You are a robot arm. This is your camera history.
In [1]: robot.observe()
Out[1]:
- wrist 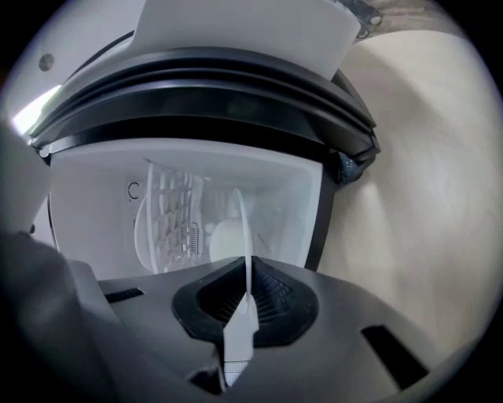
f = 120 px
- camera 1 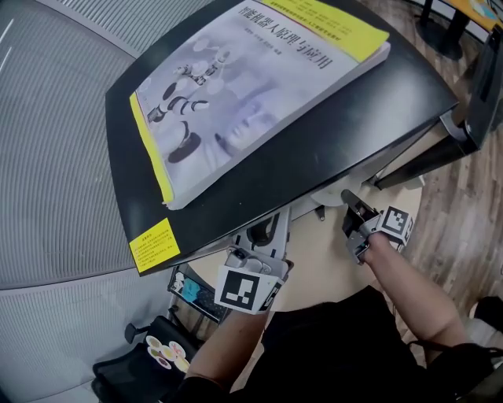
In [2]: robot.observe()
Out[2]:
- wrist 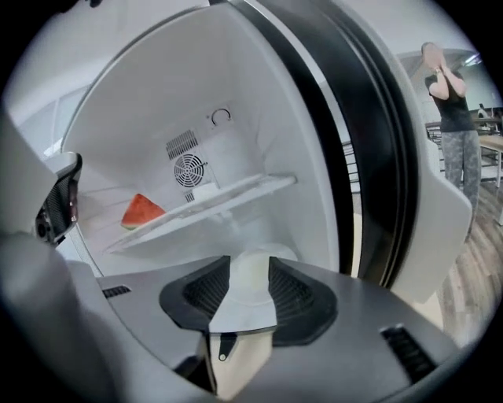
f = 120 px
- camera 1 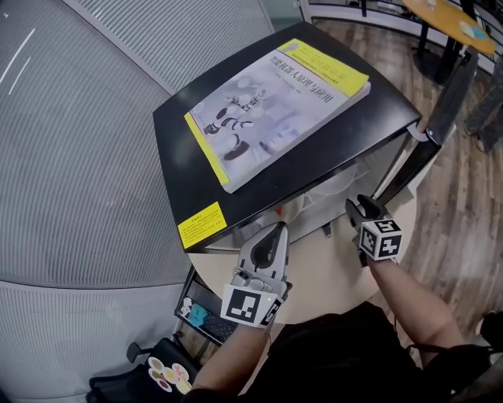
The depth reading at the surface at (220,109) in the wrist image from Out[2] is 0.243 metres.
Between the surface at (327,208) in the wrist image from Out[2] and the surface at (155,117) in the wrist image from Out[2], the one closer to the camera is the surface at (327,208) in the wrist image from Out[2].
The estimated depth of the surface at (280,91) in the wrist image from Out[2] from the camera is 0.072 metres.
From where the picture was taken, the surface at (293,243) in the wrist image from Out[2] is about 0.247 metres away.
